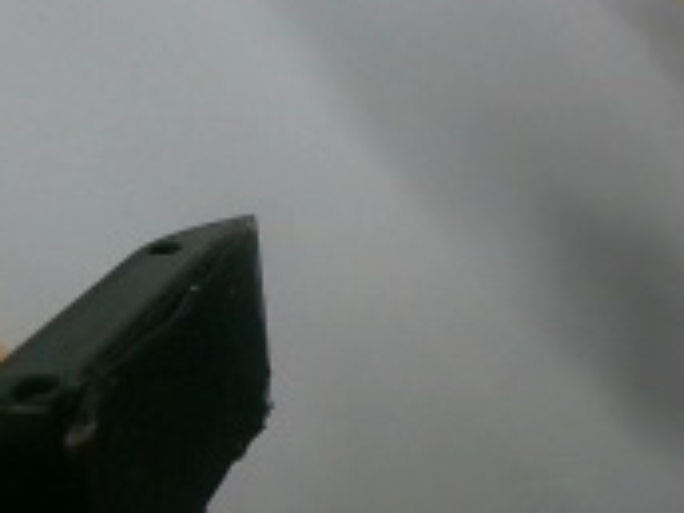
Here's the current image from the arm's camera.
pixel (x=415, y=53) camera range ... 5.9 inches.
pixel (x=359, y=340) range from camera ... 6.5 inches.
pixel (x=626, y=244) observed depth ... 5.8 inches.
